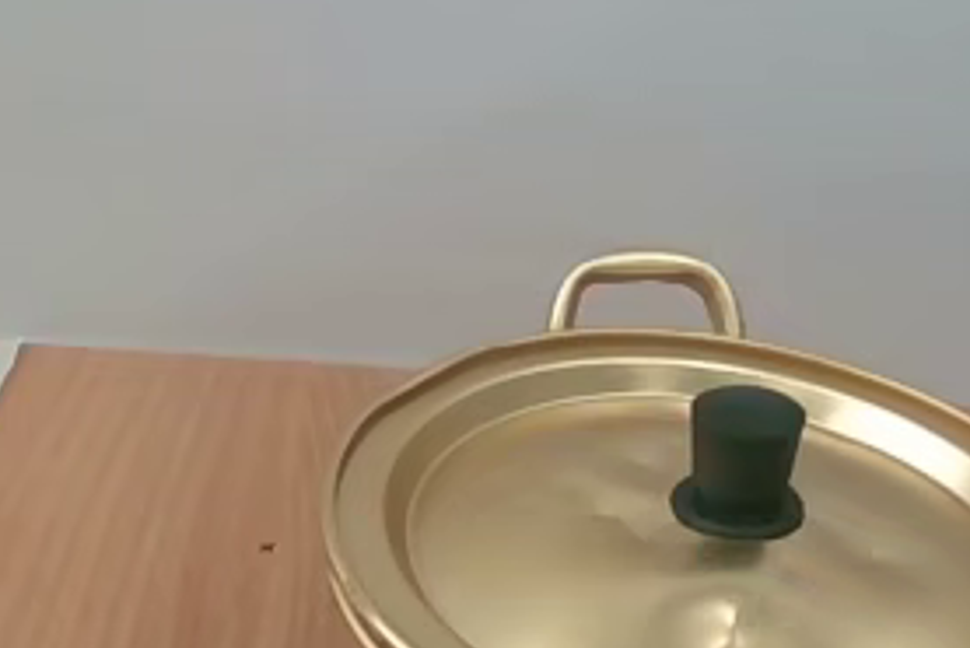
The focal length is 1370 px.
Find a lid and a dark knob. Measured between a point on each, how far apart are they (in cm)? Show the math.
Lid: at (677, 597), depth ≈ 26.2 cm
Dark knob: at (733, 495), depth ≈ 27.6 cm
Offset across the image ≈ 2.3 cm
Depth offset = 27.6 − 26.2 = 1.4 cm
Distance = √(offset across the image² + depth offset²) = √(2.3² + 1.4²) = 2.7 cm
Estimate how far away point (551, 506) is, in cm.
28.7
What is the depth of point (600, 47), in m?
0.435
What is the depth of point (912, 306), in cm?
48.4
